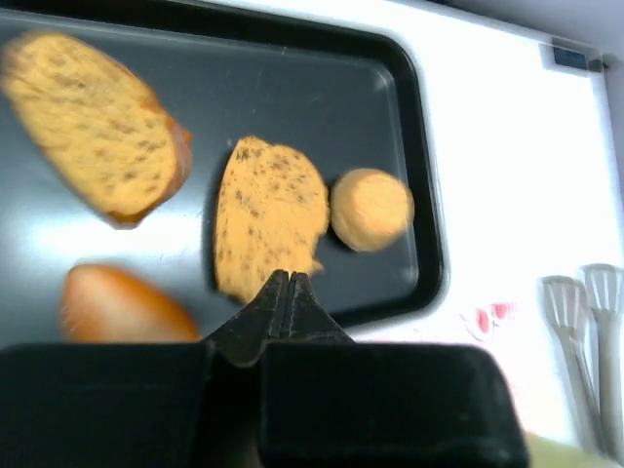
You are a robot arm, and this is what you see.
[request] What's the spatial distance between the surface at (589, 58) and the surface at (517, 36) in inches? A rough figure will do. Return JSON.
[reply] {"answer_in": 6}
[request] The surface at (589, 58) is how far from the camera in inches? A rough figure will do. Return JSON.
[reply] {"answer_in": 20}
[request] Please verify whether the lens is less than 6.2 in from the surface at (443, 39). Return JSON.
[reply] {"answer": false}
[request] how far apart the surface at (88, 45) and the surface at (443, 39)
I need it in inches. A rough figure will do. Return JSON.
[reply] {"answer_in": 13}
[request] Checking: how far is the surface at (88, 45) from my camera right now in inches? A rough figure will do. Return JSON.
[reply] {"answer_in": 9}
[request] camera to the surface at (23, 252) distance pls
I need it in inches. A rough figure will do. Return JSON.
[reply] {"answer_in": 8}
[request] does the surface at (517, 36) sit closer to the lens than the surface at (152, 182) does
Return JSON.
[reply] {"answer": false}
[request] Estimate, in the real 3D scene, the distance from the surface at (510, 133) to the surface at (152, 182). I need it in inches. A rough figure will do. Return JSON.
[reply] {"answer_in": 15}
